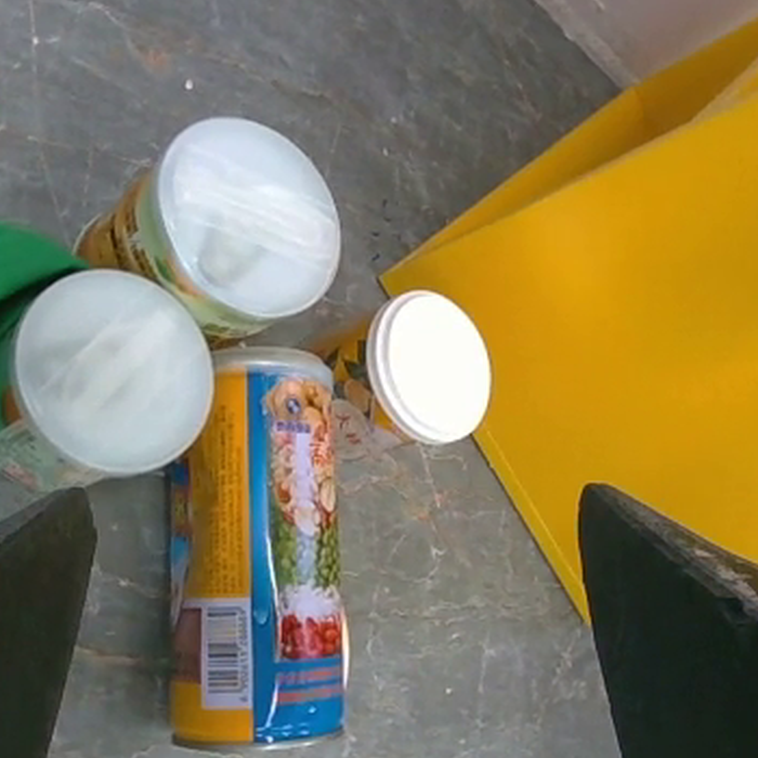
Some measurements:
To push the pale lid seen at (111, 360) off the farther of the photo's left and right edges, which side of it do I poke, left or right? Answer in JSON.
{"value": "left"}
Suppose I mirror this picture across its horizontal axis. Would the pale lid then appear on the right or left? Answer in JSON.
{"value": "left"}
